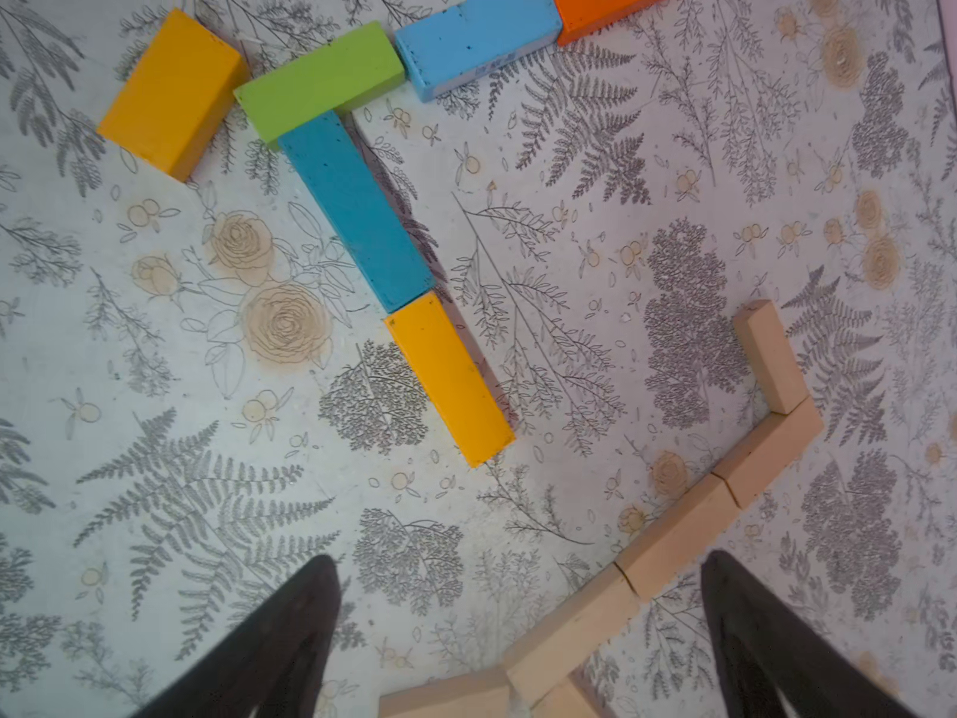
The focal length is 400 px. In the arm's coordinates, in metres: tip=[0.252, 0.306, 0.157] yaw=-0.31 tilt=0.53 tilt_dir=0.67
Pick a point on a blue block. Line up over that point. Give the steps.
Blue block: at (327, 160)
Where the gripper would land: (441, 436)
Error right in the image ≈ -0.057 m
Error up in the image ≈ 0.133 m
Image right, in the arm's axes = (cos(yaw), sin(yaw)) = (cos(-0.31), sin(-0.31)) = (0.952, -0.305)
Image up, in the arm's axes = (-sin(yaw), cos(yaw)) = (0.305, 0.952)
Move = error right × image right + error up × image up = -0.057 × (0.952, -0.305) + 0.133 × (0.305, 0.952) = (-0.014, 0.144) m
Goal = tip + move = (0.252, 0.306) + (-0.014, 0.144) = (0.238, 0.450) m
Distance to move = √((-0.014)² + 0.144²) = 0.145 m
Lined up already (within 0.02 m)? 0.145 ≥ 0.02, so no
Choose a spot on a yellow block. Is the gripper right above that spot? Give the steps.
Yellow block: at (163, 118)
Where the gripper would land: (441, 436)
Error right in the image ≈ -0.122 m
Error up in the image ≈ 0.141 m
Image right, in the arm's axes = (cos(yaw), sin(yaw)) = (cos(-0.31), sin(-0.31)) = (0.952, -0.305)
Image up, in the arm's axes = (-sin(yaw), cos(yaw)) = (0.305, 0.952)
Move = error right × image right + error up × image up = -0.122 × (0.952, -0.305) + 0.141 × (0.305, 0.952) = (-0.073, 0.171) m
Goal = tip + move = (0.252, 0.306) + (-0.073, 0.171) = (0.179, 0.477) m
Distance to move = √((-0.073)² + 0.171²) = 0.186 m
Lined up (within 0.02 m)? 0.186 ≥ 0.02, so no
